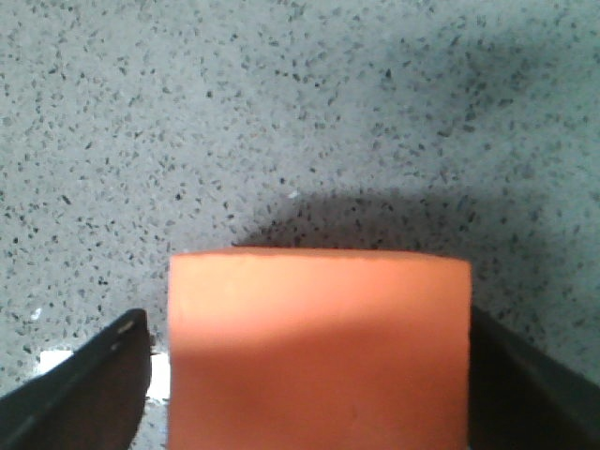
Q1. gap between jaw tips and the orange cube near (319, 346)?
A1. 1.1 in

